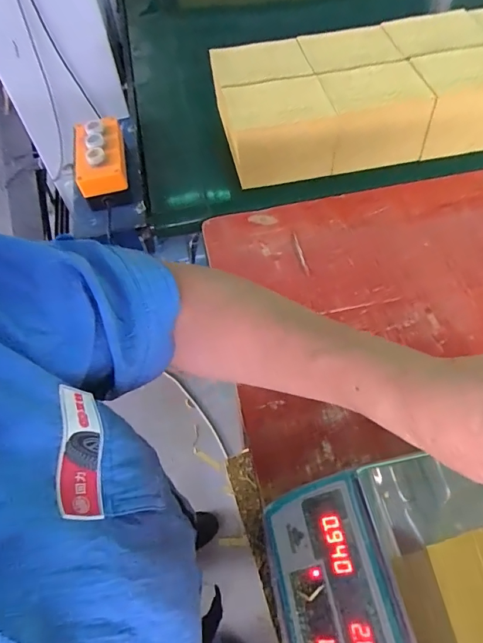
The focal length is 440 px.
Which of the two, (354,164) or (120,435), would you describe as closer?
(120,435)

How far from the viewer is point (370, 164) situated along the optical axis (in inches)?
29.63

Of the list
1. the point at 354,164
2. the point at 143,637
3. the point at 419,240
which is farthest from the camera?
the point at 354,164

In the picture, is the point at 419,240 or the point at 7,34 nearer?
the point at 419,240

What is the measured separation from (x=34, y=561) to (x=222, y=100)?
72.3cm

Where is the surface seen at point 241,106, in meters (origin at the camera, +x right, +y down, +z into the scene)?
(0.000, -0.341, 0.699)

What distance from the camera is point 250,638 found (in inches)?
45.90

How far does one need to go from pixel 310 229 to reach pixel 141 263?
0.450 metres

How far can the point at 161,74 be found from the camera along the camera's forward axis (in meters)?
1.052

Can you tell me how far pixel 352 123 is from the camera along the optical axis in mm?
683

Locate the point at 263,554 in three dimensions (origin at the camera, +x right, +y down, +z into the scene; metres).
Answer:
(0.046, 0.491, 0.928)

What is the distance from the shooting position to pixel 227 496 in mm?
1297

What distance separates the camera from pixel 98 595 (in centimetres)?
22.8

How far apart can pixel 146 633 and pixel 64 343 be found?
0.175m

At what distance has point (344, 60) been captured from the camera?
2.418ft

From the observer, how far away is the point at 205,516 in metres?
1.266

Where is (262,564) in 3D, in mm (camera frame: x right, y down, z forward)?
(44, 510, 926)

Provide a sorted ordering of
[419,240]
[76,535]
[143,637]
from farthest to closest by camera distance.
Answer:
[419,240], [143,637], [76,535]

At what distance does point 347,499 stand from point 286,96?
1.968 feet

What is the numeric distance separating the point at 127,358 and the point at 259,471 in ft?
0.914

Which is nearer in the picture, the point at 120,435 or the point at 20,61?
the point at 120,435

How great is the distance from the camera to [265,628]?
46.71 inches

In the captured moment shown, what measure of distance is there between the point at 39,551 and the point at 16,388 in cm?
8.0
